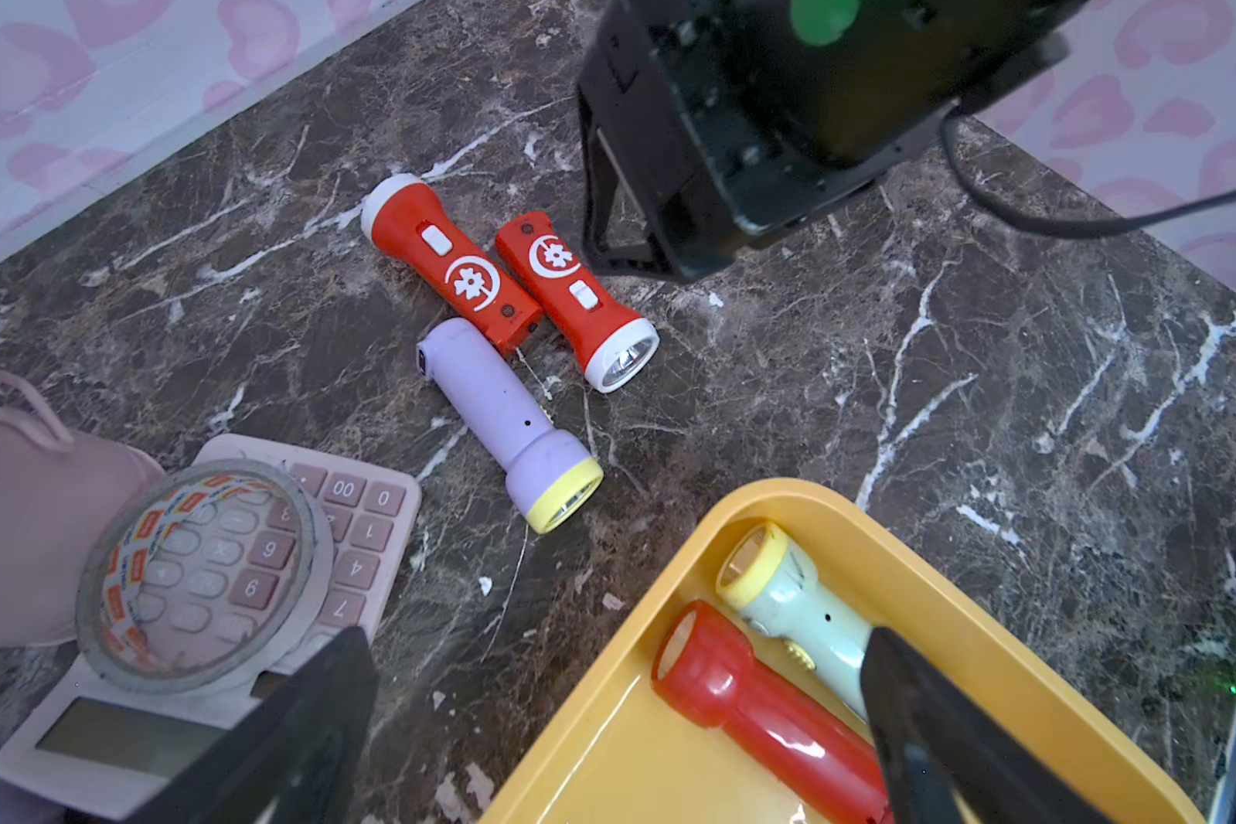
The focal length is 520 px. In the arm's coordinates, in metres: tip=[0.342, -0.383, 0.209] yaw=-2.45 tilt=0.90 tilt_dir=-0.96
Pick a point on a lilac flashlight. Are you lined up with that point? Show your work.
Lilac flashlight: at (552, 481)
Going straight down, the gripper lands at: (581, 626)
Offset right in the picture ≈ -0.018 m
Offset up in the picture ≈ 0.062 m
Picture right, in the arm's axes = (cos(yaw), sin(yaw)) = (cos(-2.45), sin(-2.45)) = (-0.770, -0.638)
Picture up, in the arm's axes = (-sin(yaw), cos(yaw)) = (0.638, -0.770)
Move = offset right × picture right + offset up × picture up = -0.018 × (-0.770, -0.638) + 0.062 × (0.638, -0.770) = (0.053, -0.036) m
New position = tip + move = (0.342, -0.383) + (0.053, -0.036) = (0.395, -0.419) m
Distance to move = √(0.053² + (-0.036)²) = 0.064 m
Lined up (within 0.02 m)? 0.064 ≥ 0.02, so no
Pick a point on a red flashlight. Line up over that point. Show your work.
Red flashlight: at (408, 226)
Going straight down, the gripper lands at: (581, 626)
Offset right in the picture ≈ -0.108 m
Offset up in the picture ≈ 0.199 m
Picture right, in the arm's axes = (cos(yaw), sin(yaw)) = (cos(-2.45), sin(-2.45)) = (-0.770, -0.638)
Picture up, in the arm's axes = (-sin(yaw), cos(yaw)) = (0.638, -0.770)
Move = offset right × picture right + offset up × picture up = -0.108 × (-0.770, -0.638) + 0.199 × (0.638, -0.770) = (0.210, -0.084) m
New position = tip + move = (0.342, -0.383) + (0.210, -0.084) = (0.552, -0.467) m
Distance to move = √(0.210² + (-0.084)²) = 0.226 m
Lined up to begin with (within 0.02 m)? 0.226 ≥ 0.02, so no
